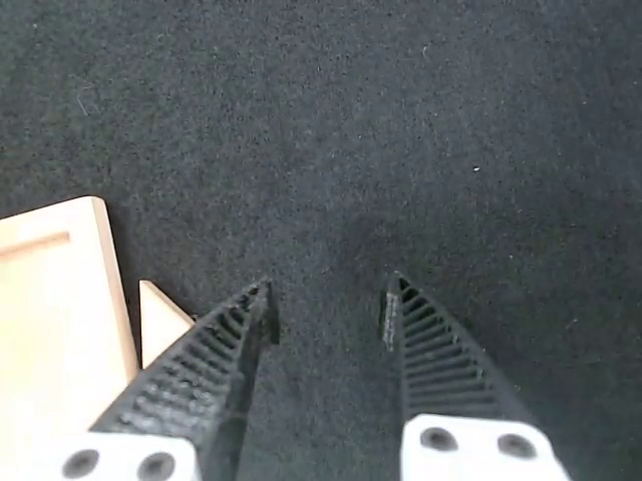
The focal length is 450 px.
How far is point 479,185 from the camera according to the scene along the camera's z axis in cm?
15.9

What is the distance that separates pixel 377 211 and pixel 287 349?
0.191ft

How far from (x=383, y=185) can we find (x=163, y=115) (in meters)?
0.088

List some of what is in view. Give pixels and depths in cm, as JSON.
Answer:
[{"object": "black cloth", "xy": [451, 120], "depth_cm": 16.2}, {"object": "small plain wooden triangle", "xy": [162, 316], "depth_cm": 16.0}]

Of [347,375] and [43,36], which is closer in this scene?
[347,375]

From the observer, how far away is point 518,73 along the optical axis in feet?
0.530

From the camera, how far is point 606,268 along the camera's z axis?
15.2 centimetres

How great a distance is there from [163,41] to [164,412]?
0.478 feet

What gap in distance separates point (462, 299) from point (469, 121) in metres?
0.062

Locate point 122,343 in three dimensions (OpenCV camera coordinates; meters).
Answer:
(-0.068, 0.039, 0.163)

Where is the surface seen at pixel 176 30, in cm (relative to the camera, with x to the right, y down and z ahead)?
(-5.4, -7.9, 17.7)

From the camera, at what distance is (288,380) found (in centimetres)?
15.9

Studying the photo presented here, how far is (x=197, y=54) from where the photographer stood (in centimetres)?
17.5

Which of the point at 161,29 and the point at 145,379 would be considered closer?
the point at 145,379

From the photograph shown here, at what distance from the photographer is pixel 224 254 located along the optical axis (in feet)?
0.546

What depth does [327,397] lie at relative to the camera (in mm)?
158

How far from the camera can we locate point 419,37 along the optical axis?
0.167 m
